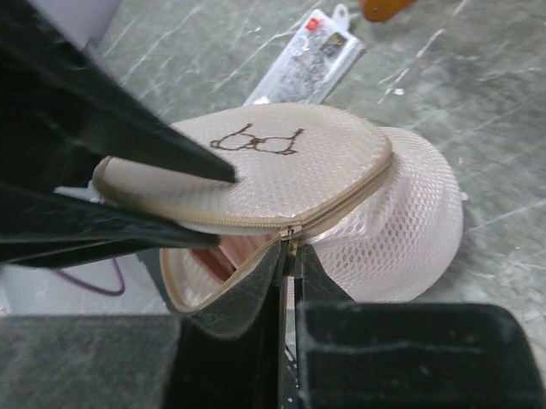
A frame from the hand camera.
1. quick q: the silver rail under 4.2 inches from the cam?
not found
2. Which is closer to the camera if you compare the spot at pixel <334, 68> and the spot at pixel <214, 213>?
the spot at pixel <214, 213>
